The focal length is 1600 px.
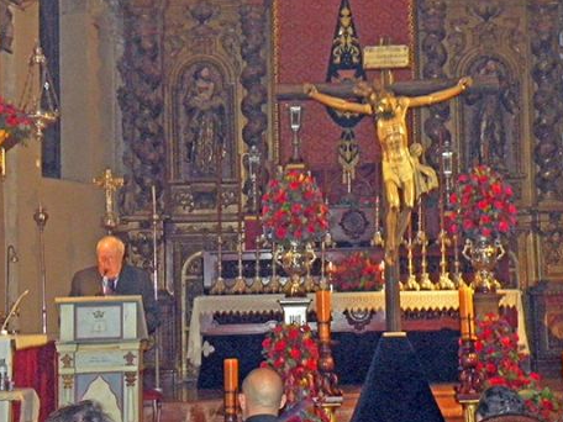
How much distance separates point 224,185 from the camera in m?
19.9

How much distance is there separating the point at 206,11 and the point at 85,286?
28.6 feet

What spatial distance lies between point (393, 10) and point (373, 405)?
10190 millimetres

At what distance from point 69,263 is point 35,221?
2.39 meters

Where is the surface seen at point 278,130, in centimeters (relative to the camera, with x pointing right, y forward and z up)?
(-4, 2001, 101)

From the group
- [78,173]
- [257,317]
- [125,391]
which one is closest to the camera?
[125,391]

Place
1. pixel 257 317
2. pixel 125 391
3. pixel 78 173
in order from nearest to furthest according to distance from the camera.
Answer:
pixel 125 391
pixel 257 317
pixel 78 173

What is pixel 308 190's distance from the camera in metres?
15.3

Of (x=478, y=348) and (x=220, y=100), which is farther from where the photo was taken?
(x=220, y=100)

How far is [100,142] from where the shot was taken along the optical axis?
19975 mm

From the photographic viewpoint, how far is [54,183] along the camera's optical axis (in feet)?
61.2

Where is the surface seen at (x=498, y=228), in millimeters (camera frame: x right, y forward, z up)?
(2119, 15557, -175)

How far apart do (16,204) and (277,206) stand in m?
3.11

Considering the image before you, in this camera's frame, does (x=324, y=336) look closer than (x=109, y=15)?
Yes

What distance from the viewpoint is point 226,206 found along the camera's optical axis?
65.1ft

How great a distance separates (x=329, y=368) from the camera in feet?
38.5

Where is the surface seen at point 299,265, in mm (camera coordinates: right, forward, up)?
(175, 15578, -536)

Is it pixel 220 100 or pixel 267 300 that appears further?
pixel 220 100

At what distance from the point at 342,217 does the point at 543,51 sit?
3.45 meters

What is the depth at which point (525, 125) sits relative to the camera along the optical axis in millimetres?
19950

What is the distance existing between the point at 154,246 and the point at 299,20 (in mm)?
3503

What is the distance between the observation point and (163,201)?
1975cm

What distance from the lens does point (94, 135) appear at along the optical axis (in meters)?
19.8
